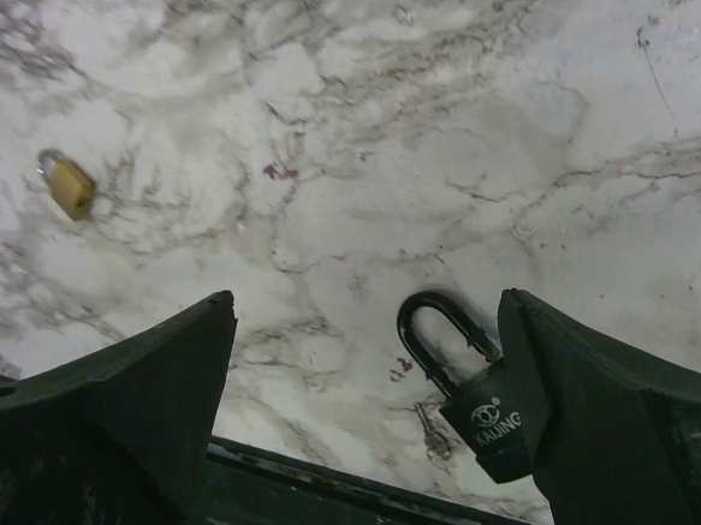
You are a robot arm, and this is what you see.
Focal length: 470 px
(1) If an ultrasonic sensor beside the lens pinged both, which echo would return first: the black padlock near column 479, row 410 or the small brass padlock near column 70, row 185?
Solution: the black padlock
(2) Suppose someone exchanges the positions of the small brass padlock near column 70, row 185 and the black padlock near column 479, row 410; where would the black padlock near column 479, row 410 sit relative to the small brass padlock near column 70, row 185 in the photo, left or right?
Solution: left
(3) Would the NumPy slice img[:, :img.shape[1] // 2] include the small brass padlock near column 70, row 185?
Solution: yes
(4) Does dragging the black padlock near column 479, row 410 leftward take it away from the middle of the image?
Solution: no
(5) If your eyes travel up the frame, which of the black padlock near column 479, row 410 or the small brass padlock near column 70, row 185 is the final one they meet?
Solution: the small brass padlock
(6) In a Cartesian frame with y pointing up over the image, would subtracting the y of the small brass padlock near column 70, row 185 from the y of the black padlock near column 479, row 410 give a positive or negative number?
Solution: negative
